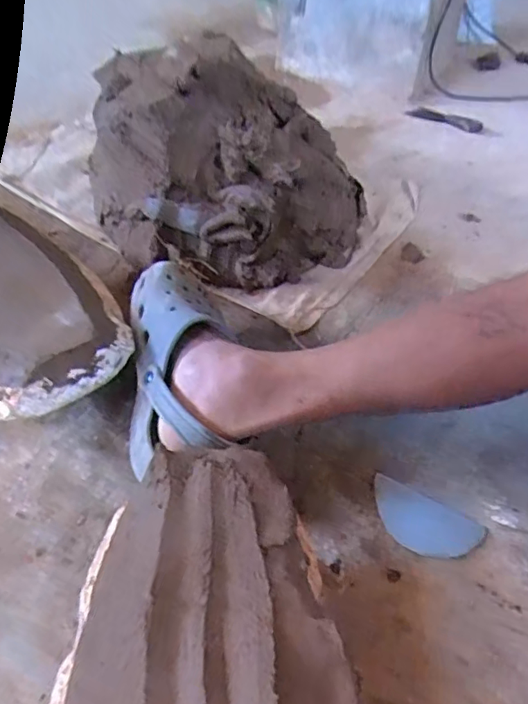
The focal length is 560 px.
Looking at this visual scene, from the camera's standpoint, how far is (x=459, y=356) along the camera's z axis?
1.656 feet

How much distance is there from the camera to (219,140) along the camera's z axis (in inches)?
30.58

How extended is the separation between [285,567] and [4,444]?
0.334 m

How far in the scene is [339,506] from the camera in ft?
1.770

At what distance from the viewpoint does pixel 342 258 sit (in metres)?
0.814

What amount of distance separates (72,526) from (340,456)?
269mm

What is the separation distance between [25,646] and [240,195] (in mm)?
552

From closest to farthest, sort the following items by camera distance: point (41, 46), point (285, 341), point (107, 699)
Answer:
point (107, 699) < point (285, 341) < point (41, 46)

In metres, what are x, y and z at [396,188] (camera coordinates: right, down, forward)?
(0.237, -0.294, 0.998)

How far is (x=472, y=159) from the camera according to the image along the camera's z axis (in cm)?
112.2

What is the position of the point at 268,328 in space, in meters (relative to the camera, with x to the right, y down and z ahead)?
(0.006, -0.030, 0.721)

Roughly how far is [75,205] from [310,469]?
631 mm

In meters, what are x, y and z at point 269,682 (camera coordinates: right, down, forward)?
(0.003, 0.211, 0.356)

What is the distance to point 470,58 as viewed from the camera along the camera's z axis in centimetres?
164.6

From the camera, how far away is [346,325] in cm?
73.0

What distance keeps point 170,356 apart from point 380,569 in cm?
27.9

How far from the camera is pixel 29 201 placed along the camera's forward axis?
36.00 inches

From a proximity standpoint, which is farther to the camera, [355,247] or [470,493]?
[355,247]

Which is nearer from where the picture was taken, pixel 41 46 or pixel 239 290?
pixel 239 290

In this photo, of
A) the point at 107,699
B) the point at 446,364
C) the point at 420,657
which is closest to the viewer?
the point at 107,699

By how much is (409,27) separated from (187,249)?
91.8cm

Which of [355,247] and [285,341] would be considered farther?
[355,247]

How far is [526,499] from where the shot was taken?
561mm
